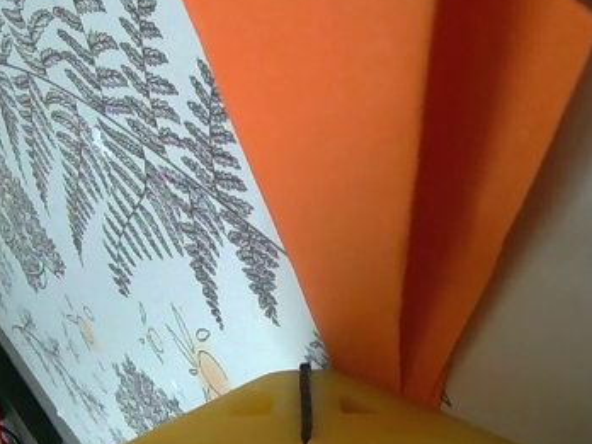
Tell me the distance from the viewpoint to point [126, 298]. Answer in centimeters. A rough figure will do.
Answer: around 15 centimeters
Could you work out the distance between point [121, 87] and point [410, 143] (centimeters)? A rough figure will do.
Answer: around 6 centimeters
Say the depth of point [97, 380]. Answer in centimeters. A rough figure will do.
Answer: around 21 centimeters
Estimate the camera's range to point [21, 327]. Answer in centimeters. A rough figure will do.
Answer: around 29 centimeters
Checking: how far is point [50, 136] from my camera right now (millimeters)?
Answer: around 148 millimeters
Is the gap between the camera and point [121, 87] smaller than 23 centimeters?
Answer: yes
